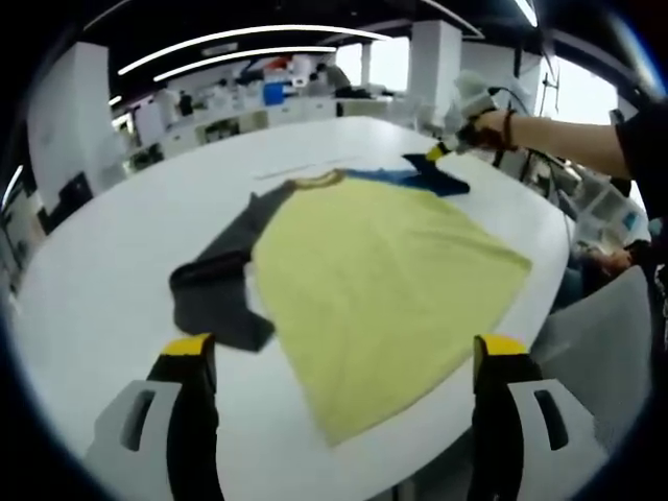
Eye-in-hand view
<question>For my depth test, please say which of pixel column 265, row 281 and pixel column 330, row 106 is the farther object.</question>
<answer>Pixel column 330, row 106 is farther.</answer>
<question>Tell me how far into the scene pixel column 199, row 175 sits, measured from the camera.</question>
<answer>Its depth is about 52.6 centimetres.</answer>
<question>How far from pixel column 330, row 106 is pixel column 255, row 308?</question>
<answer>Around 259.3 centimetres, point to point.</answer>
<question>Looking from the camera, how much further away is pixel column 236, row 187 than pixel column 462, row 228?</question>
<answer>Roughly 11.0 centimetres farther from the camera.</answer>
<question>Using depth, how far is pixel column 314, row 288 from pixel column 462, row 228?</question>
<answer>I get 26.7 centimetres.</answer>
